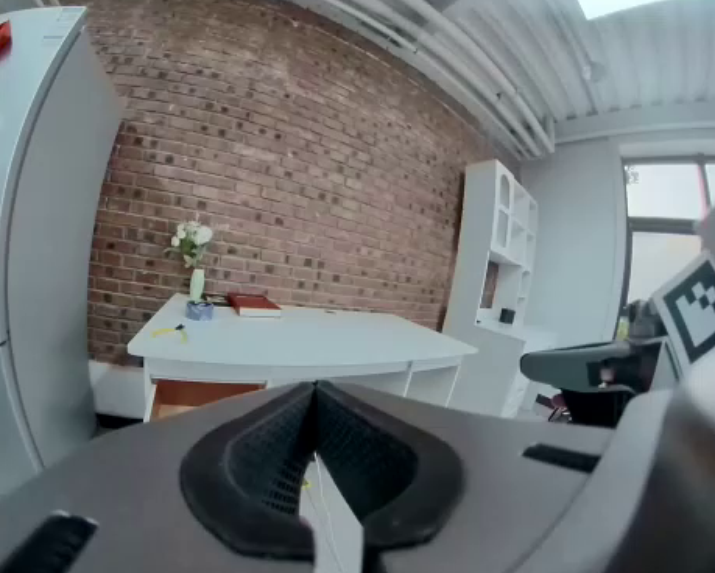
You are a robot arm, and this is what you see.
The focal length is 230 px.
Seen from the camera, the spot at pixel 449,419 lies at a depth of 7.4 centimeters.
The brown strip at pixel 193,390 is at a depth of 48.5 centimeters.
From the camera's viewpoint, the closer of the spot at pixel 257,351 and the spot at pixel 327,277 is the spot at pixel 257,351.
